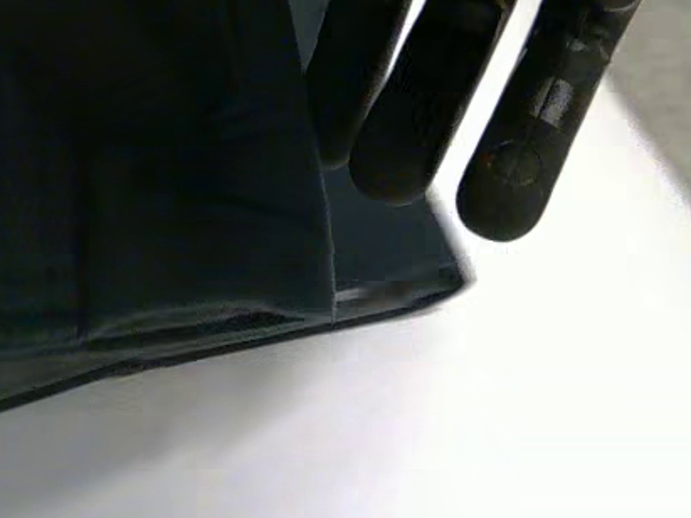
What distance is pixel (619, 202) from the camera at?
0.499 m

distance camera the bare table @ (439, 498)
0.250 m

How far away does pixel (664, 491) sit from the point where this was shot?
0.355 m

Out of pixel (120, 503) and pixel (629, 483), which is closer in?
Pixel (120, 503)

I'd like to know the distance between pixel (342, 421) and the bare table @ (439, 498).
0.049 m

How far is pixel (120, 503) from pixel (574, 375)?
0.244 m

Which is the more faraway one, pixel (197, 458) or pixel (342, 421)?
Pixel (342, 421)

